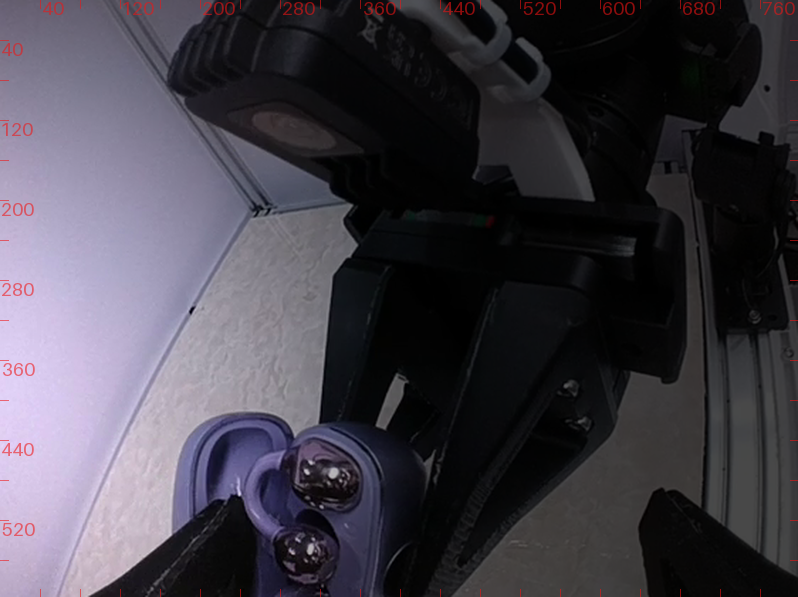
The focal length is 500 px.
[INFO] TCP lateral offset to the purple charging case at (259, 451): 1.5 inches left
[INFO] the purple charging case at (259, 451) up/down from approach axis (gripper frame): 0.4 inches up
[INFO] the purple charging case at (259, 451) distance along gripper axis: 0.4 inches
